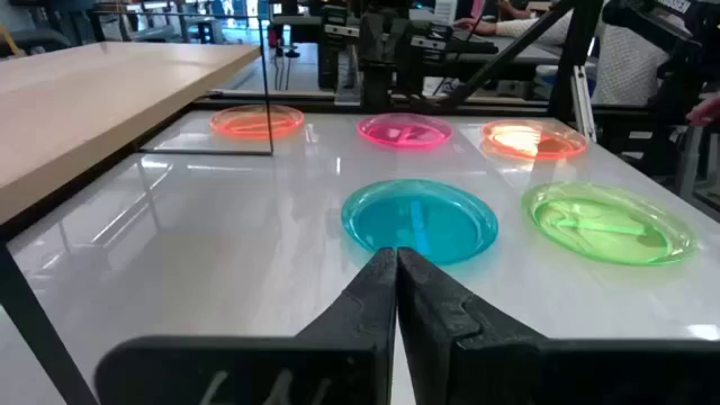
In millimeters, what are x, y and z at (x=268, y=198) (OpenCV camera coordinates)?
(-112, -9, 433)

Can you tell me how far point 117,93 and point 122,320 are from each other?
0.168 metres

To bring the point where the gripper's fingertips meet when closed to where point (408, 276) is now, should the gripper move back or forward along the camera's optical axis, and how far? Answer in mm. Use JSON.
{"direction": "back", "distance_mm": 25}

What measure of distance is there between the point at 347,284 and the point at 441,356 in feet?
0.837

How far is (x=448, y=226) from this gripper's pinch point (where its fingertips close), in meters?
0.289

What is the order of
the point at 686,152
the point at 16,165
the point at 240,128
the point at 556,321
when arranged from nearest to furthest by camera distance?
the point at 16,165 → the point at 556,321 → the point at 240,128 → the point at 686,152

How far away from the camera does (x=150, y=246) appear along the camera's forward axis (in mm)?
348

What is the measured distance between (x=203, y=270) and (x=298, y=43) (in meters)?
0.928

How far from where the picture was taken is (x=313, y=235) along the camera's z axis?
372mm

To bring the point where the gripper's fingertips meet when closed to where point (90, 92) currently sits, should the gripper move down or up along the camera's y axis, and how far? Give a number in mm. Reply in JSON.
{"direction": "up", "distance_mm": 101}

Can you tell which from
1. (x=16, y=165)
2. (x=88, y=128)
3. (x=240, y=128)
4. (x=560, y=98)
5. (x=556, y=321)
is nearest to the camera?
(x=16, y=165)

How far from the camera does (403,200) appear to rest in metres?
0.428

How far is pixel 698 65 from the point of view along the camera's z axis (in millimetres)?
662

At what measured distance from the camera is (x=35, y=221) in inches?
15.00

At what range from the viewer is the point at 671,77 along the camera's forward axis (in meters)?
0.695

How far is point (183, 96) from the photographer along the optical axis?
0.895 ft

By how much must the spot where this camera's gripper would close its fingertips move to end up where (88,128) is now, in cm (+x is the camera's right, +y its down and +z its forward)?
(-16.5, -6.2, 9.3)

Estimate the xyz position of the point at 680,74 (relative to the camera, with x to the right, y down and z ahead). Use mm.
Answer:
(603, -249, 684)

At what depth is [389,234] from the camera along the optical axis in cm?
37.3

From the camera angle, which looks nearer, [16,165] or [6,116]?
[16,165]

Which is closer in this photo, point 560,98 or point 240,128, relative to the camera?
point 240,128

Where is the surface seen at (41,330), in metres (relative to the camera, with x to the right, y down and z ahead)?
(-0.119, 0.046, 0.134)

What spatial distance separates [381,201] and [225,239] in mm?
175

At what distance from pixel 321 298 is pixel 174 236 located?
0.175m

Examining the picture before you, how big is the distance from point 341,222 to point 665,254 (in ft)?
1.060

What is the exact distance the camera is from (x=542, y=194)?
0.447 meters

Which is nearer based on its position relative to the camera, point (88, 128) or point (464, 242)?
point (88, 128)
